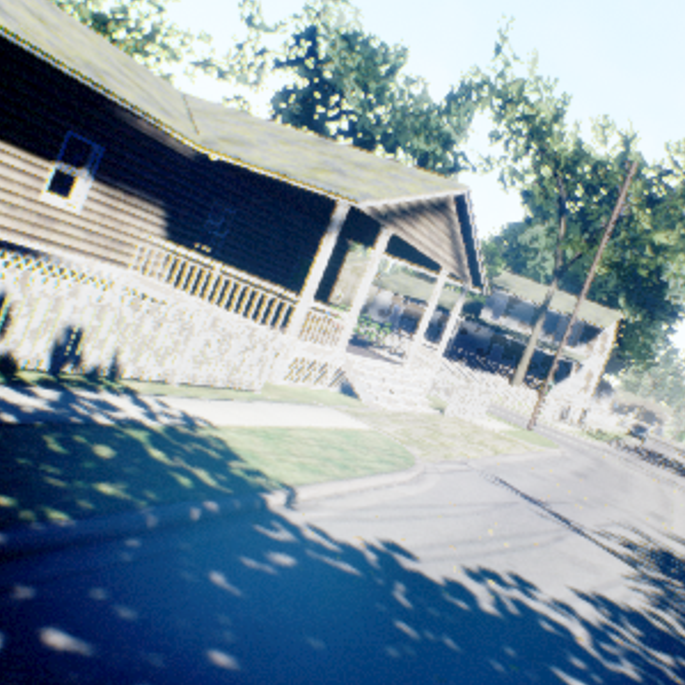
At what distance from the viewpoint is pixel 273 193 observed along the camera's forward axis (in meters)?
22.2

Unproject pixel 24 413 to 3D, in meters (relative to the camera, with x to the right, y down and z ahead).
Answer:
(-3.19, 0.74, 8.22)

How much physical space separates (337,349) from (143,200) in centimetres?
588

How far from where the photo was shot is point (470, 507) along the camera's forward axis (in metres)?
11.8

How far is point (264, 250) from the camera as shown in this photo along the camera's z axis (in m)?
23.7

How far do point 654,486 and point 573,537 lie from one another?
55.5 ft

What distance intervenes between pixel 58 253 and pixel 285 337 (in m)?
5.17

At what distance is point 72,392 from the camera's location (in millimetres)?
9732

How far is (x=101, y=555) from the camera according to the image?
580 cm

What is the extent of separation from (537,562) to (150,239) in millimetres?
13100

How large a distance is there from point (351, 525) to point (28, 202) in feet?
37.0

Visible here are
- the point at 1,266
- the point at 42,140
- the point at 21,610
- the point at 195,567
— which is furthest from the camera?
the point at 42,140

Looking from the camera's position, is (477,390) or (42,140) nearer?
(42,140)

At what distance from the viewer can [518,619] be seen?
7.30 meters

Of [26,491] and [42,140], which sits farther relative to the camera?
[42,140]

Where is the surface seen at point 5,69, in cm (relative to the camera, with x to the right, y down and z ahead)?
(-610, -506, 1503)

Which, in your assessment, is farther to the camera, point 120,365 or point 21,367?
point 120,365

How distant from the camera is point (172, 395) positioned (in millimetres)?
11672

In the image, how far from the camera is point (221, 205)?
69.8ft

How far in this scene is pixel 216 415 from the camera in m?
11.3

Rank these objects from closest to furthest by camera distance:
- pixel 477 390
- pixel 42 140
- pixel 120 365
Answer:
pixel 120 365
pixel 42 140
pixel 477 390

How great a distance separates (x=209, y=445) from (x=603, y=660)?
5.25m

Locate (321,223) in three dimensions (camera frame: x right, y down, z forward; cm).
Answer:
(-57, -405, 2552)
